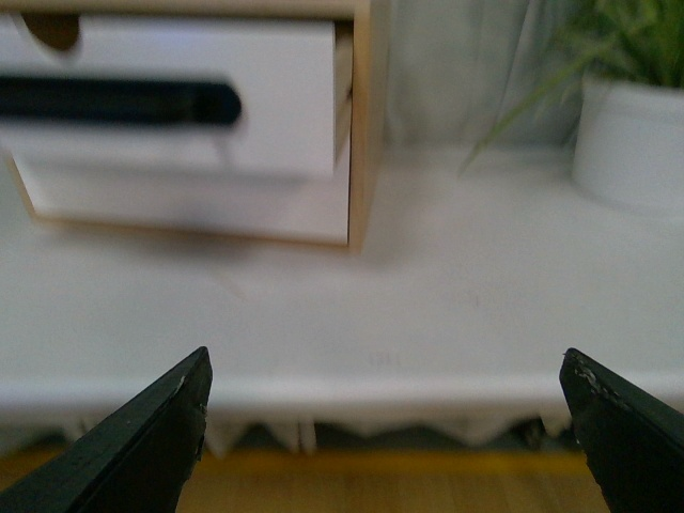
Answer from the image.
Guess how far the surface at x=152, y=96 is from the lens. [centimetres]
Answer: 22.6
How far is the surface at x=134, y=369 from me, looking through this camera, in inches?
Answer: 11.0
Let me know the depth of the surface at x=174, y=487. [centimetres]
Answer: 8.4
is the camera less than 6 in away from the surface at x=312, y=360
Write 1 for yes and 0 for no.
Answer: 0
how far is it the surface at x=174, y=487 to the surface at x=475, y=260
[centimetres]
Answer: 35.1
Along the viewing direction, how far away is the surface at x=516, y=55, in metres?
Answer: 0.586
